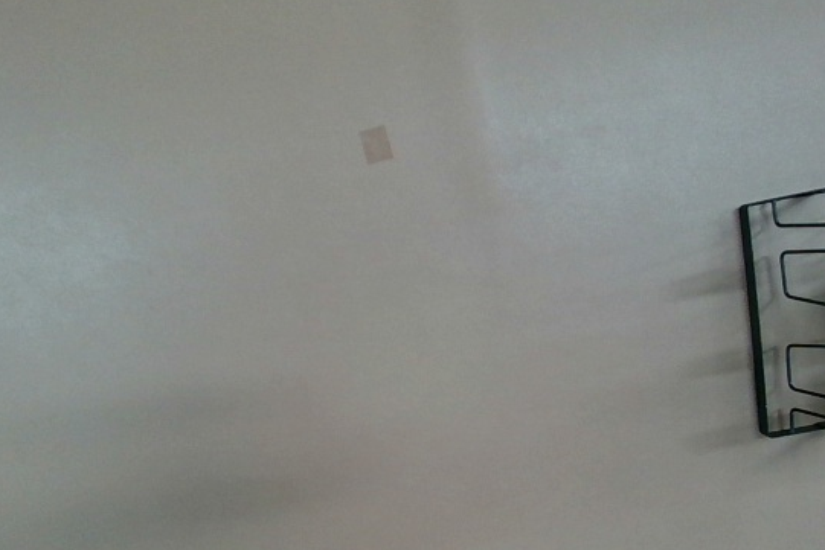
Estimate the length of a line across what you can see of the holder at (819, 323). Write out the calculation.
Actual span ≈ 22.9 cm
Opposite edges: (815, 191), (815, 430)
Span in pixels = 430 − 191 = 239 px
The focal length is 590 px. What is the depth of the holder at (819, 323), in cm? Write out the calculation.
Distance = focal length × actual span ÷ span in pixels = 590 × 22.9 ÷ 239 = 56.5 cm
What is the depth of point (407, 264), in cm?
54.2
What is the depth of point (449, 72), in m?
0.519
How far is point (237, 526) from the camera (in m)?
0.573
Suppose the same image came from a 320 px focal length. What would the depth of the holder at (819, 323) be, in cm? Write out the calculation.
Distance = focal length × actual span ÷ span in pixels = 320 × 22.9 ÷ 239 = 30.7 cm
